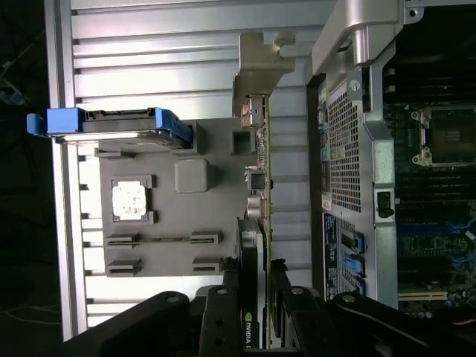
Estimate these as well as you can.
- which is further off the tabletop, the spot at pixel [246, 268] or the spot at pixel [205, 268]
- The spot at pixel [246, 268].
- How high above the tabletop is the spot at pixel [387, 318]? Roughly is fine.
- 0.29 metres.
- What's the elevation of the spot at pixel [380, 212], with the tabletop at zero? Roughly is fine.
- 0.16 metres.
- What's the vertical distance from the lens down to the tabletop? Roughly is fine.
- 0.39 metres.
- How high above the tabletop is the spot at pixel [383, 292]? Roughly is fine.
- 0.16 metres.
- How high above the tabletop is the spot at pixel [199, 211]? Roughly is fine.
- 0.00 metres.
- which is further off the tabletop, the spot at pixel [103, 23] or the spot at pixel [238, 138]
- The spot at pixel [238, 138].
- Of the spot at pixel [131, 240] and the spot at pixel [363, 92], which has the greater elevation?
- The spot at pixel [363, 92].
